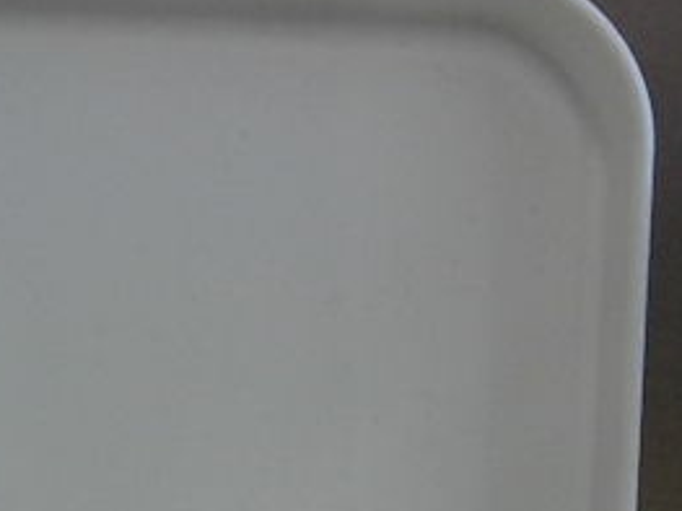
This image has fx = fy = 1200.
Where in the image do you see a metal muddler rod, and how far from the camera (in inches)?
Metal muddler rod not found.
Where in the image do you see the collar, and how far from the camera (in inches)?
No collar visible.
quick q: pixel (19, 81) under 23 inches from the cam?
Yes.
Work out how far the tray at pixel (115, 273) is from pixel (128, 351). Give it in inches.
About 0.6 inches.
